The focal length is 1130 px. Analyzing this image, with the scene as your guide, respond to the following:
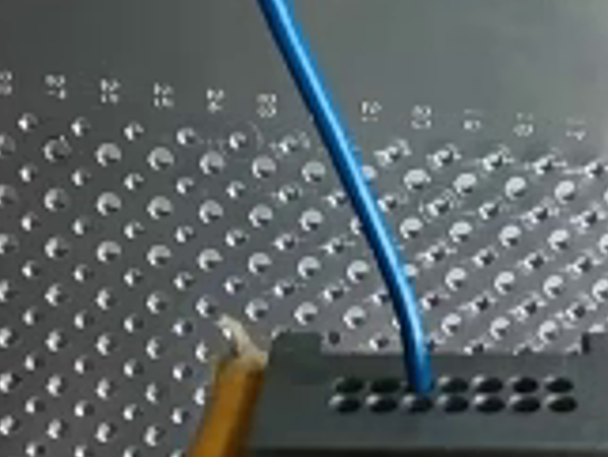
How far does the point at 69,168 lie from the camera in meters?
0.457

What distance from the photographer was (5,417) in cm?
49.4

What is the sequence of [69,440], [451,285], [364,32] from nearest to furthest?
[364,32], [451,285], [69,440]

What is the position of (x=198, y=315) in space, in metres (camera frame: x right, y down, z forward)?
(-0.043, 0.035, 0.471)

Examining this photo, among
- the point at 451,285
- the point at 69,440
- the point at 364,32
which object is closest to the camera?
the point at 364,32

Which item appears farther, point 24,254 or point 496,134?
point 24,254

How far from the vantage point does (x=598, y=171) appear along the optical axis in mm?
437

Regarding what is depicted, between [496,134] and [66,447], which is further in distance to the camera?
[66,447]

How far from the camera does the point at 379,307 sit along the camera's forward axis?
46.2 centimetres

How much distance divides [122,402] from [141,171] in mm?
100

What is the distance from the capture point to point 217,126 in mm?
446

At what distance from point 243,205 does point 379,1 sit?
0.317 ft

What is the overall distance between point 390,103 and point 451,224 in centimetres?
5.4

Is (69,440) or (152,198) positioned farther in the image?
(69,440)

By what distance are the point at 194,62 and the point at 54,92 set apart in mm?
55

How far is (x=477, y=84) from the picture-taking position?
16.96 inches

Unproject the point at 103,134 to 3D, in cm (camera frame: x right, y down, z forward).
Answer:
(-7.7, -3.6, 45.2)

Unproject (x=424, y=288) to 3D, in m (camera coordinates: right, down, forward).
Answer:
(0.049, 0.025, 0.458)

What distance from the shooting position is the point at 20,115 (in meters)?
0.453

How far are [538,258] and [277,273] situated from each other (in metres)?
0.105

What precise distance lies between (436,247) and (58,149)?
15.3 centimetres

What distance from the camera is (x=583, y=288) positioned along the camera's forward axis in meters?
0.450

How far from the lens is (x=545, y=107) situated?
43.1cm
